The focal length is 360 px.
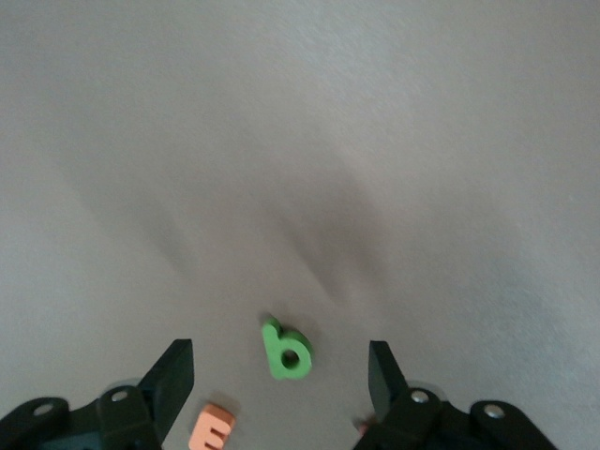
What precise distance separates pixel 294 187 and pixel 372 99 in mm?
56

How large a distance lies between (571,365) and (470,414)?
0.11 m

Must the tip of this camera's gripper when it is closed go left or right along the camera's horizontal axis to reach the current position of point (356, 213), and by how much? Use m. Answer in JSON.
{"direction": "right", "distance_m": 0.037}

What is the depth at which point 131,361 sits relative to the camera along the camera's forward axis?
0.748 feet

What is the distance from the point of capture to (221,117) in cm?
18.5

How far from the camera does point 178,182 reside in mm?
197

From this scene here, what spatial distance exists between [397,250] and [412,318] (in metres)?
0.04

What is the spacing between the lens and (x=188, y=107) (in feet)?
0.61

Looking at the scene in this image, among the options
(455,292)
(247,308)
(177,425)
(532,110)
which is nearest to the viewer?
(532,110)

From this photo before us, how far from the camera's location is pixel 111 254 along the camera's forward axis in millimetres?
215

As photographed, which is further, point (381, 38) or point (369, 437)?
point (381, 38)

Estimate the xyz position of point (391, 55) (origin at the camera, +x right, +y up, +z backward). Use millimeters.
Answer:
(40, 79, -164)

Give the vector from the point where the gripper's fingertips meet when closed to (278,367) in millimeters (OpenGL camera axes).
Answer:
(-3, -14, -35)

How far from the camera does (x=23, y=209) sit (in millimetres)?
220

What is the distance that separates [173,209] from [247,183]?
46 mm

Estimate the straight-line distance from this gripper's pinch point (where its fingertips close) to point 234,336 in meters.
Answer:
0.05

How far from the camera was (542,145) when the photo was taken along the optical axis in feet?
0.53

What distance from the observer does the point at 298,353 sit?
196mm

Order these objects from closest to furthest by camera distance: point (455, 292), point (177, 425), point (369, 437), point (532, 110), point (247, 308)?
1. point (369, 437)
2. point (532, 110)
3. point (455, 292)
4. point (247, 308)
5. point (177, 425)

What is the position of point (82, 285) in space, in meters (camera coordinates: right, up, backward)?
(-0.136, -0.035, -0.223)

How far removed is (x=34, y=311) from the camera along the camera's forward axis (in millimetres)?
235

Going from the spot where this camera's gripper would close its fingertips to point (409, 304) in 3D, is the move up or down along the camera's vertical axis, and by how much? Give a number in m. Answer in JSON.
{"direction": "up", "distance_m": 0.024}

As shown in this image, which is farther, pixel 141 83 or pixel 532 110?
pixel 141 83

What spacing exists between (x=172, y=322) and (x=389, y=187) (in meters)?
0.15

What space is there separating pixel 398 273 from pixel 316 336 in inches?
2.25

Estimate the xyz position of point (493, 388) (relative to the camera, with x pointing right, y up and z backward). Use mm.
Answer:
(99, -83, -186)

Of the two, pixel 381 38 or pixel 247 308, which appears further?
pixel 247 308
